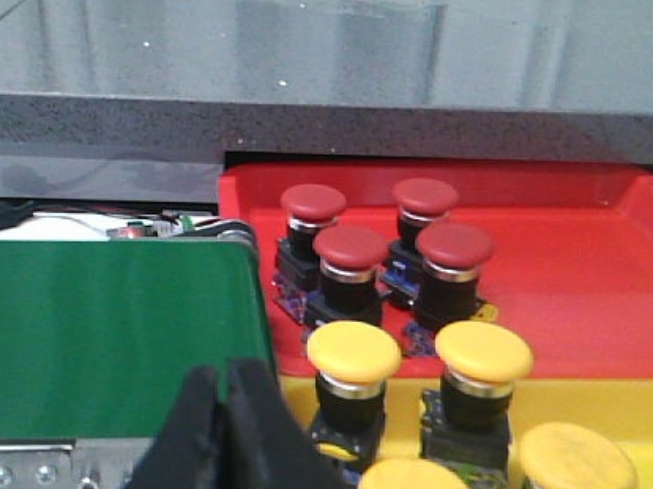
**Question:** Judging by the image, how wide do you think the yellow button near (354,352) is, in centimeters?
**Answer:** 3.7 centimeters

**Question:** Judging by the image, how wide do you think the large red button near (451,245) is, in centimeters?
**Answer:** 3.7 centimeters

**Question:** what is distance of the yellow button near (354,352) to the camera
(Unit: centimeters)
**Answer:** 31.4 centimeters

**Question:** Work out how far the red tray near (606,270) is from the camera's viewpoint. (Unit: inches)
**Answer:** 20.7 inches

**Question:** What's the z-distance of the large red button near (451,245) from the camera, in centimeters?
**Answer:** 39.5 centimeters

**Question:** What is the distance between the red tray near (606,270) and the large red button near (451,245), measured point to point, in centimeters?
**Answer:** 19.4 centimeters

